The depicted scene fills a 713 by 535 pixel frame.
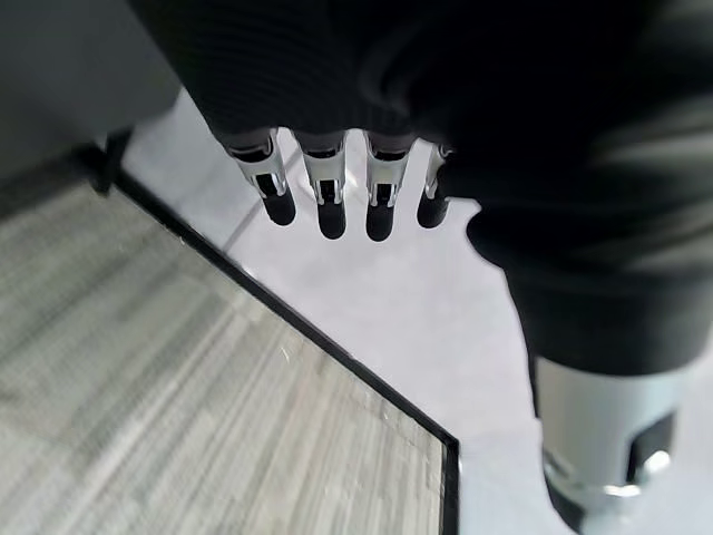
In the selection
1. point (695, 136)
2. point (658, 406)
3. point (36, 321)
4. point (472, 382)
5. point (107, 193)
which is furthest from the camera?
point (472, 382)

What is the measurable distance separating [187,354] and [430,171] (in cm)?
69.4

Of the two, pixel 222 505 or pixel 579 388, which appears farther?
pixel 222 505

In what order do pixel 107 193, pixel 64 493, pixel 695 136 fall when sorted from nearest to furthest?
pixel 695 136 → pixel 64 493 → pixel 107 193

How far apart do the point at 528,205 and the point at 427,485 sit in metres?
1.044

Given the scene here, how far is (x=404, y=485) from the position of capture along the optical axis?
89.6 centimetres

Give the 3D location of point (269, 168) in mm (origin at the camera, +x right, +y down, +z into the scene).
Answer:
(-36, -45, 133)

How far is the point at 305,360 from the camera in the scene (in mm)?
881

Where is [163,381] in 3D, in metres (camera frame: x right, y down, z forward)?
(-0.368, 0.171, 0.644)

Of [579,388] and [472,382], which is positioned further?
[472,382]

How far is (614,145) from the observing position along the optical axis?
0.050 metres

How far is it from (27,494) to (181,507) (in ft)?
0.671

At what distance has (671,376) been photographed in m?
0.071

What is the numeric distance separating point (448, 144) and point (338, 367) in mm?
913

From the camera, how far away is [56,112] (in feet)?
1.204

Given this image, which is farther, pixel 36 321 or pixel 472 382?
pixel 472 382

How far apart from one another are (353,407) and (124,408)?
507mm

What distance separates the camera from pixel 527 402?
2.894ft

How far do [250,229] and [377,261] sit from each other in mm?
293

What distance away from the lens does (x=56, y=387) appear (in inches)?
21.30

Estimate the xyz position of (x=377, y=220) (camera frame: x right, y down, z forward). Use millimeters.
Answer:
(7, -35, 178)

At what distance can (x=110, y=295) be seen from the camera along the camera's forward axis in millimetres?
656

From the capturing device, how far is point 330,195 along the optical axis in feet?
0.537
